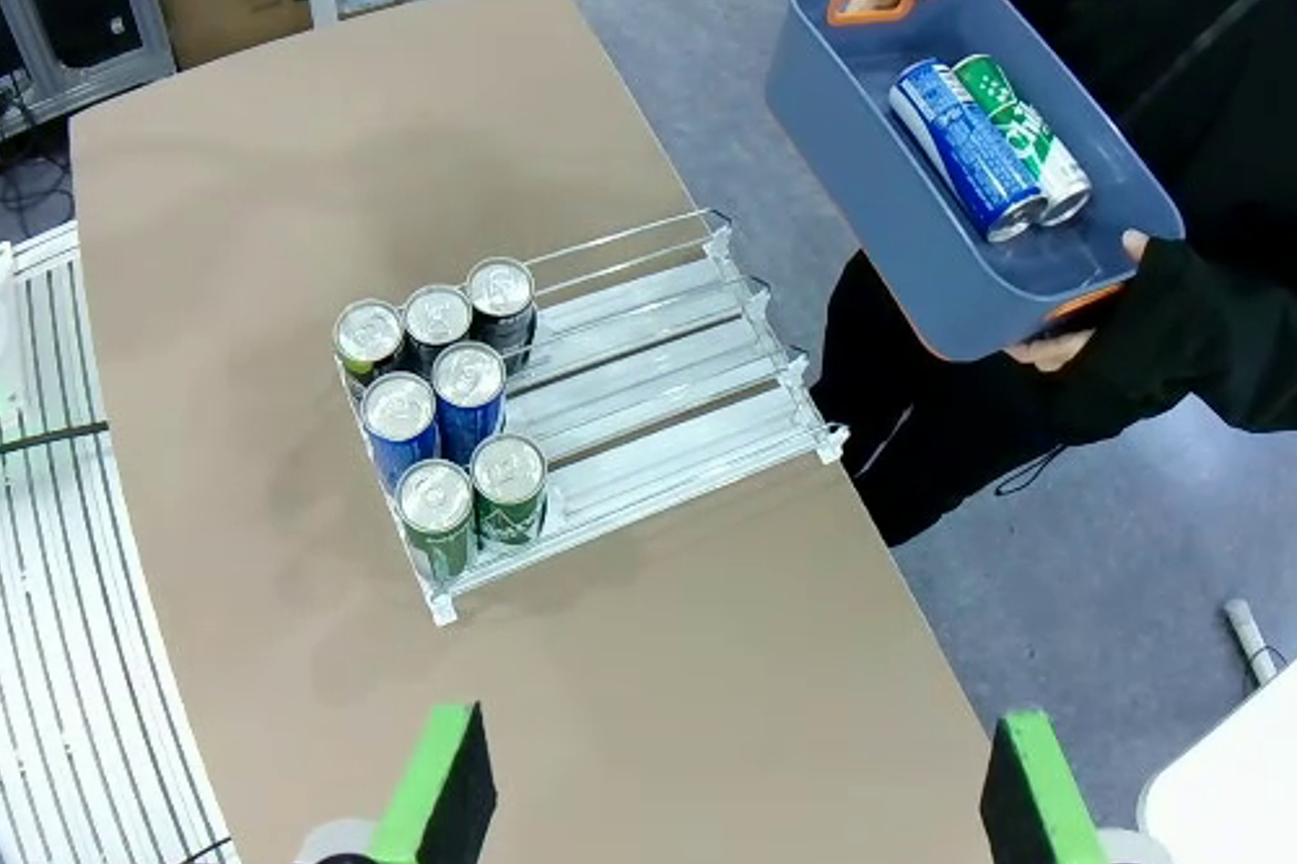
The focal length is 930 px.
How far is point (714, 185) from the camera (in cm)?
202.8
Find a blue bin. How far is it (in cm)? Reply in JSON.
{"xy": [974, 299], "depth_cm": 53.9}
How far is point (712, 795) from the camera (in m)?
0.701
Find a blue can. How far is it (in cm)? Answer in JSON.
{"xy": [468, 377], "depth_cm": 63.4}
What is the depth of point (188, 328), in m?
0.748
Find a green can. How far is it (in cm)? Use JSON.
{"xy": [431, 494], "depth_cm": 59.8}
